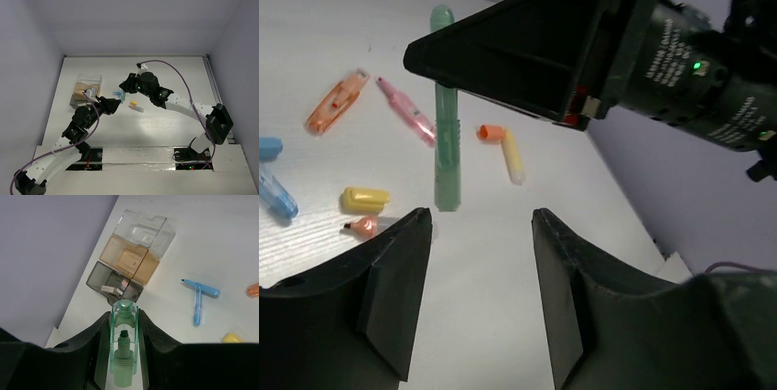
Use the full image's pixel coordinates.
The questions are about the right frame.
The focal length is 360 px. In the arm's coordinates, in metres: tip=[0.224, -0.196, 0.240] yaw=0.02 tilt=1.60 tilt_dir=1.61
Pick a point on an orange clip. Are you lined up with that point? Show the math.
Orange clip: pixel (337, 102)
Where the gripper would land if lowered vertically: (321, 345)
Gap right in the image ≈ -0.065 m (as if seen from straight overhead; perspective puts the point's pixel right of the landing spot)
Gap up in the image ≈ 0.247 m
Image right, in the arm's axes = (cos(yaw), sin(yaw)) = (cos(0.02), sin(0.02)) = (1.000, 0.020)
Image up, in the arm's axes = (-sin(yaw), cos(yaw)) = (-0.020, 1.000)
Move = gap right × image right + gap up × image up = -0.065 × (1.000, 0.020) + 0.247 × (-0.020, 1.000) = (-0.070, 0.246) m
Target = tip + move = (0.224, -0.196) + (-0.070, 0.246) = (0.154, 0.050) m
Length of the move = √((-0.070)² + 0.246²) = 0.256 m
Lined up (within 0.02 m)? 0.256 ≥ 0.02, so no
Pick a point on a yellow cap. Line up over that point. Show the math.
Yellow cap: pixel (364, 199)
Where the gripper would land if lowered vertically: (321, 345)
Gap right in the image ≈ -0.004 m
Gap up in the image ≈ 0.134 m
Image right, in the arm's axes = (cos(yaw), sin(yaw)) = (cos(0.02), sin(0.02)) = (1.000, 0.020)
Image up, in the arm's axes = (-sin(yaw), cos(yaw)) = (-0.020, 1.000)
Move = gap right × image right + gap up × image up = -0.004 × (1.000, 0.020) + 0.134 × (-0.020, 1.000) = (-0.007, 0.134) m
Target = tip + move = (0.224, -0.196) + (-0.007, 0.134) = (0.217, -0.062) m
Length of the move = √((-0.007)² + 0.134²) = 0.134 m
Lined up before moving (within 0.02 m)? 0.134 ≥ 0.02, so no
